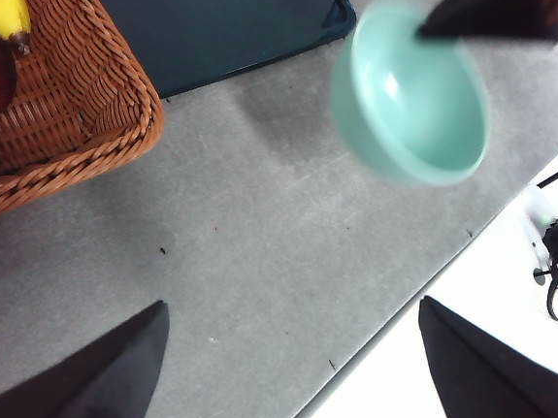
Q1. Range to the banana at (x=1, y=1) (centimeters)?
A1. 27.1 cm.

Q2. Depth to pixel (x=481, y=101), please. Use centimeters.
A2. 32.8 cm.

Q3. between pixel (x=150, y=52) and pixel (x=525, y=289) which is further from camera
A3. Pixel (x=525, y=289).

